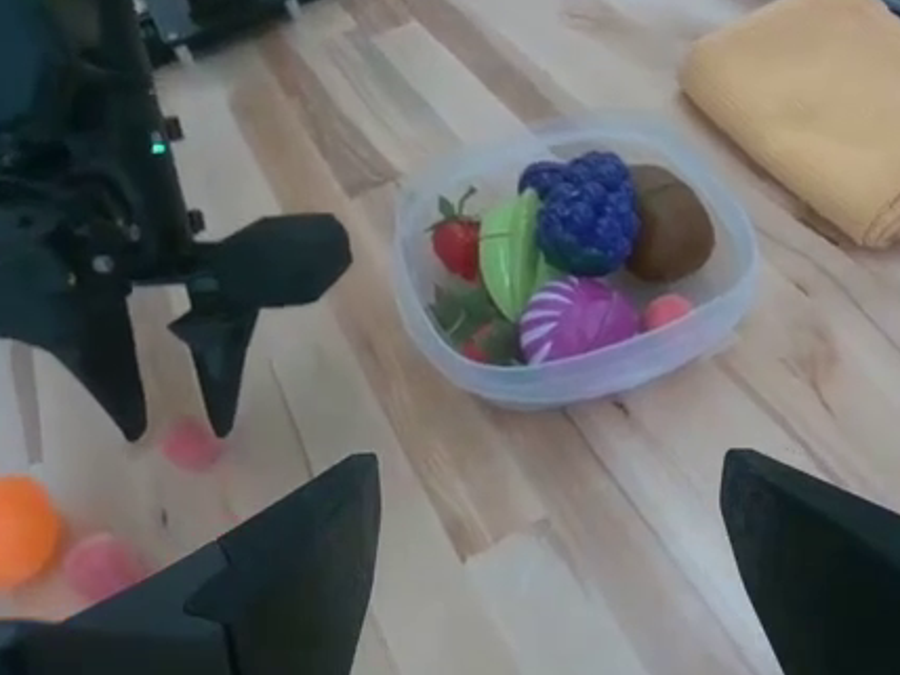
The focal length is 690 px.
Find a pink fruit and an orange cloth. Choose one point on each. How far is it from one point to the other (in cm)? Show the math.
Pink fruit: pixel (581, 316), depth ≈ 30.3 cm
Orange cloth: pixel (890, 127), depth ≈ 37.2 cm
Offset in the image plane ≈ 21.0 cm
Depth offset = 37.2 − 30.3 = 6.9 cm
Total distance = √(offset in the image plane² + depth offset²) = √(21.0² + 6.9²) = 22.1 cm
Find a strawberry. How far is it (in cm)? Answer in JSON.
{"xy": [455, 240], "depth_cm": 36.7}
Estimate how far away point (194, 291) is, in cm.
28.4
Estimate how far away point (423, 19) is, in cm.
58.5
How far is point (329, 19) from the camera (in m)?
0.612
